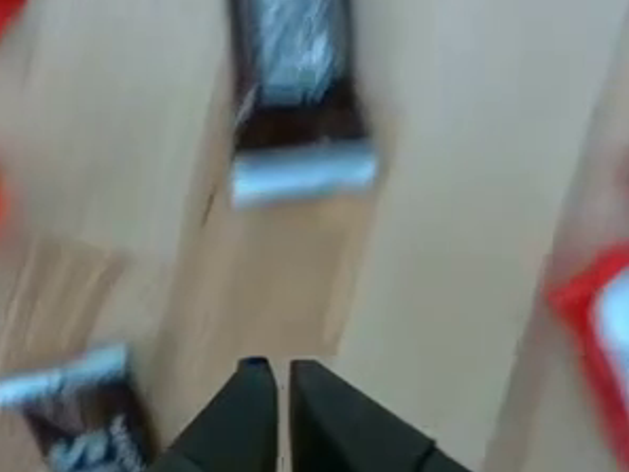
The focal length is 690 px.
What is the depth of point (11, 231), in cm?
15.8
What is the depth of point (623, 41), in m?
0.155
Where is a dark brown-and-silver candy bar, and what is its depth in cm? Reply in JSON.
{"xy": [291, 39], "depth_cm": 14.7}
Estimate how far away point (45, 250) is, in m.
0.159
